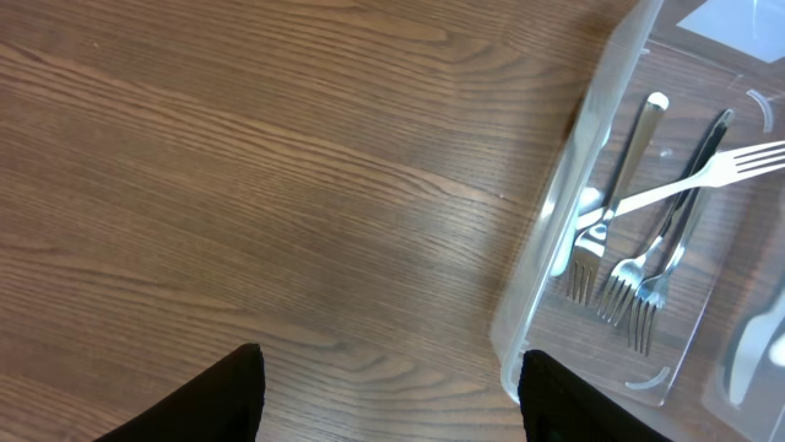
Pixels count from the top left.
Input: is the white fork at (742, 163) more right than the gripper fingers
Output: Yes.
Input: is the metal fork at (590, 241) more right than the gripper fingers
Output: Yes.
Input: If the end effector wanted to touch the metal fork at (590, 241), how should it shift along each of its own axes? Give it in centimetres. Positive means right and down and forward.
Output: (16.8, 9.2, 22.7)
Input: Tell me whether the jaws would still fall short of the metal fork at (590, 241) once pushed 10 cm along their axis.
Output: Yes.
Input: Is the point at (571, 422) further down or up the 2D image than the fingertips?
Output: Down.
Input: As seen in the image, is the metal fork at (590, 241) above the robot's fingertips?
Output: Yes.
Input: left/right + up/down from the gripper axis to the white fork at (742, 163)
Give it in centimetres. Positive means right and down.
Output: (29.8, 3.1)
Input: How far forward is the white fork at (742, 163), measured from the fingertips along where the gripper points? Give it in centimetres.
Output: 25.4
